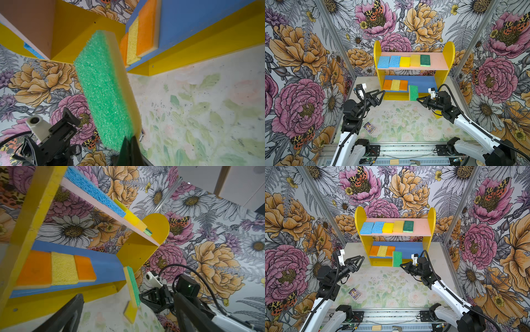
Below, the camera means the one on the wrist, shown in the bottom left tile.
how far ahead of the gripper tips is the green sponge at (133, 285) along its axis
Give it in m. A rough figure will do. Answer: 0.16
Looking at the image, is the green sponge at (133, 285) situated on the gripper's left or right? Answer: right
